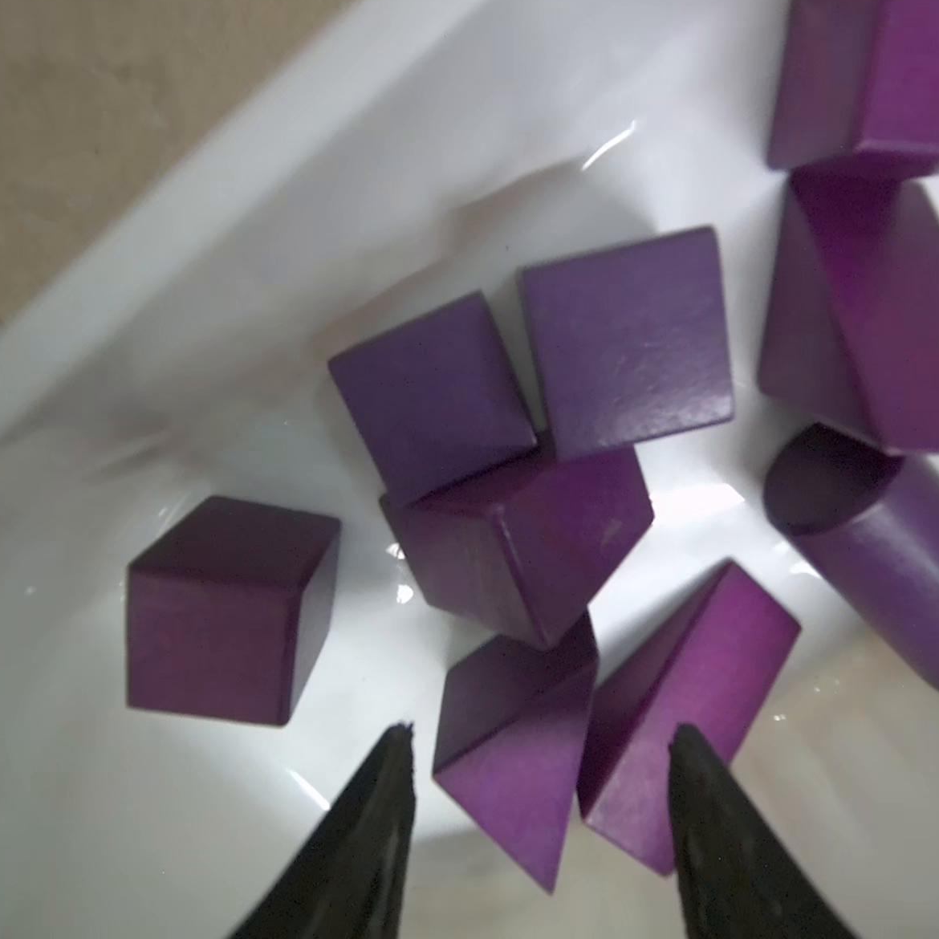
wrist cam: the cube at x=229, y=586 above or below the jaws' center line, how far
Up: 2.6 centimeters

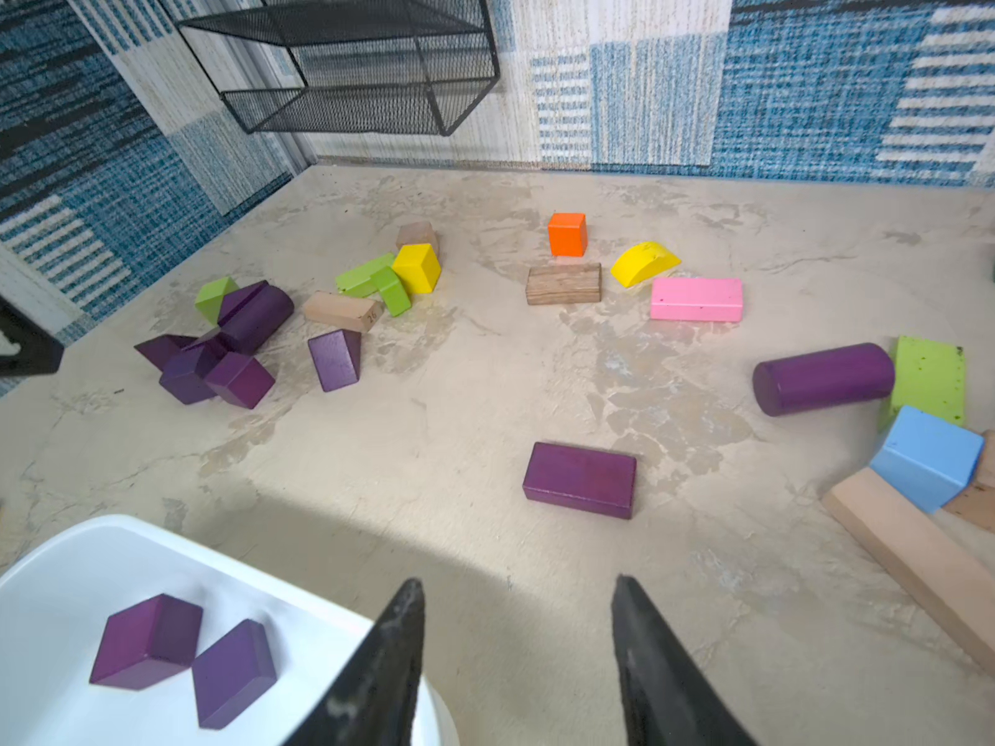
wrist cam: the purple brick at x=151, y=633 above or below the jaws' center line, how far
Down: 11.2 centimeters

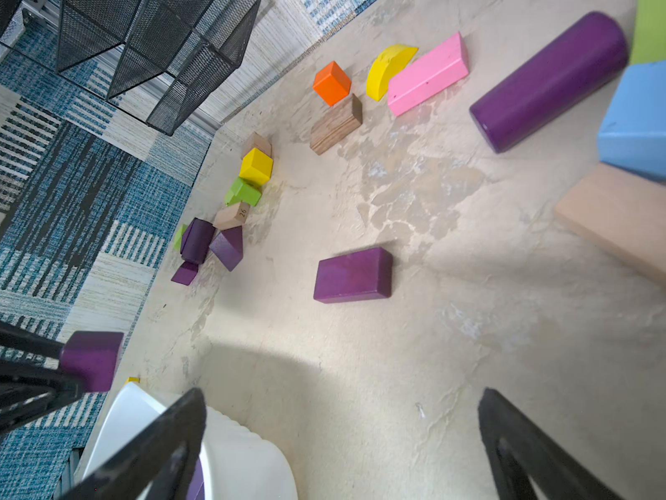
wrist cam: the purple cylinder at x=585, y=58 above or below the jaws' center line, how far
Up: 10.3 centimeters

